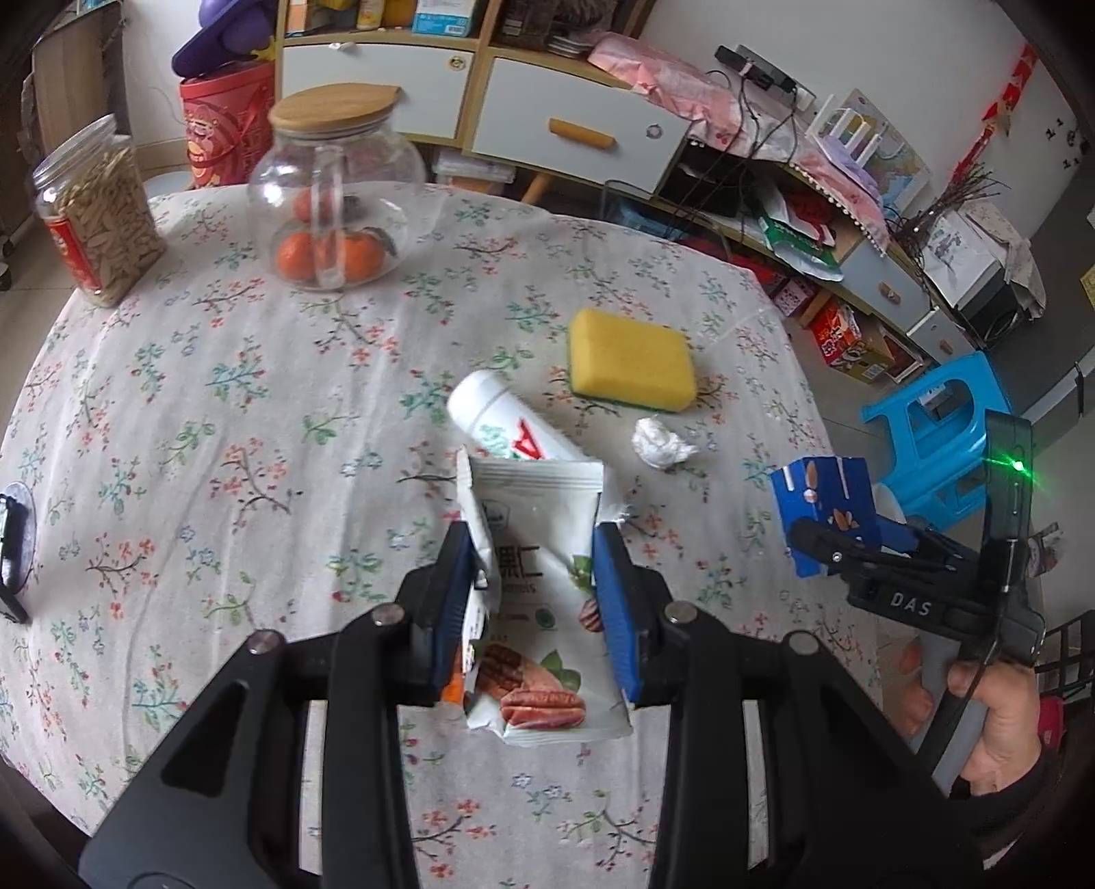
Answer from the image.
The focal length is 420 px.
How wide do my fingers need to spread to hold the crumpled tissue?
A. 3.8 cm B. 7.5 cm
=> A
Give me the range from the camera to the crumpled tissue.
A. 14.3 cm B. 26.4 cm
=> B
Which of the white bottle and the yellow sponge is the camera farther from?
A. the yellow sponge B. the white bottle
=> A
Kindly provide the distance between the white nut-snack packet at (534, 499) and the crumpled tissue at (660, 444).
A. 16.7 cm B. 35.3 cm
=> A
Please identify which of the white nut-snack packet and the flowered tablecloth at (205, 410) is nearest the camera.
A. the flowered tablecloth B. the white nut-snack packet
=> B
